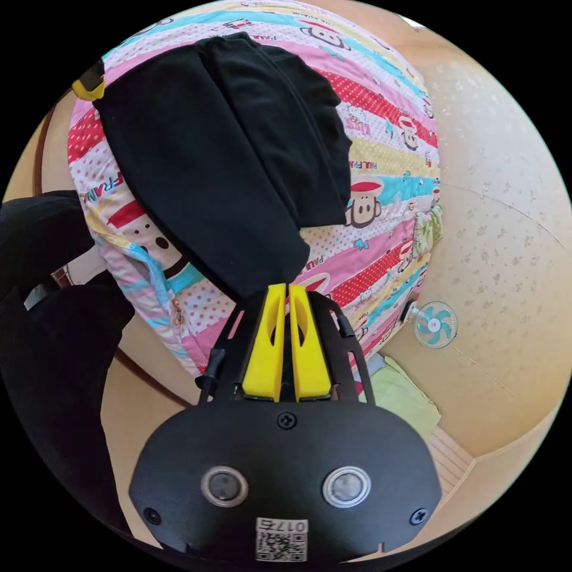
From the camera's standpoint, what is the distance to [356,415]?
44mm

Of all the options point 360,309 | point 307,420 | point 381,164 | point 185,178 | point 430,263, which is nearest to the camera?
point 307,420

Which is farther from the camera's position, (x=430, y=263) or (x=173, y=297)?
(x=430, y=263)

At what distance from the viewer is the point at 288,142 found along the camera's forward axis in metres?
0.219

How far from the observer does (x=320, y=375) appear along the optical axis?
64 mm

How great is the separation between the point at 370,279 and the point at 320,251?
1.001 ft

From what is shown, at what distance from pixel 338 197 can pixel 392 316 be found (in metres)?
1.007

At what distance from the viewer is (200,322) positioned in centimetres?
30.5

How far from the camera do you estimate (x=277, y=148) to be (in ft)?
0.708

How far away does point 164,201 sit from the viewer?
18.6cm

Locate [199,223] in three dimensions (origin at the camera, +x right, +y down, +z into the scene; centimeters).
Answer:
(-12.9, -10.2, 22.3)

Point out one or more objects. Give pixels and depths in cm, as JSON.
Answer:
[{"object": "bed", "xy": [381, 197], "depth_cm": 43.0}, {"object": "black long sleeve", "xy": [220, 161], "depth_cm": 19.4}]

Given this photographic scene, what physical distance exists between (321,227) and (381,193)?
264 mm

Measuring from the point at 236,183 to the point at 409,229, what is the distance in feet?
2.681

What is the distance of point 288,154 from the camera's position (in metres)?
0.229

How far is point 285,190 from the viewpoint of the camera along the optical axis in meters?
0.255

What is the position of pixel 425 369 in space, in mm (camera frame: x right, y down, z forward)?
(1585, 882, 1346)

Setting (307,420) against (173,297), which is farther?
(173,297)
